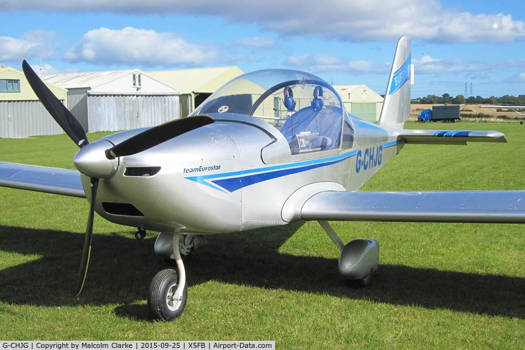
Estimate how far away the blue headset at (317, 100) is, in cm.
517.6
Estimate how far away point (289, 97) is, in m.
4.908
